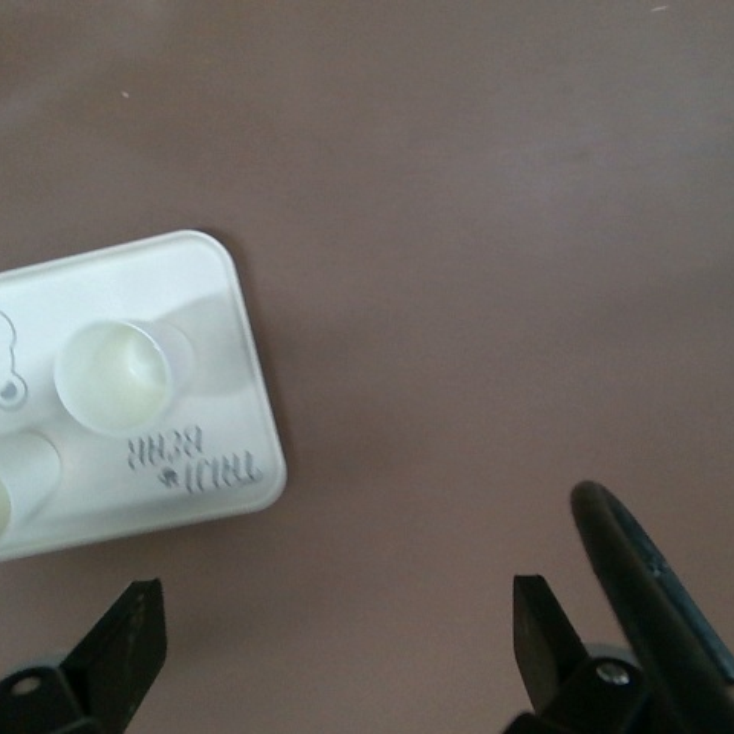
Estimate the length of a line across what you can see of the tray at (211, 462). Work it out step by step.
Real size ≈ 22.3 cm
Edges: (41, 264), (104, 538)
Apparent size = sqrt((104 - 41)^2 + (538 - 264)^2) = 281 px
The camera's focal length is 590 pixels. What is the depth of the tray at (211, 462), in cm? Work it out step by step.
Distance from the camera = focal length * real size / apparent size = 590 * 22.3 / 281 = 46.8 cm
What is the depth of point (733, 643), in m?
0.491
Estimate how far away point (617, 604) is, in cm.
11.3
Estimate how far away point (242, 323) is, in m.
0.449
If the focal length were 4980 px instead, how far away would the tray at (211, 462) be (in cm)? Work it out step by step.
Distance from the camera = focal length * real size / apparent size = 4980 * 22.3 / 281 = 395.2 cm
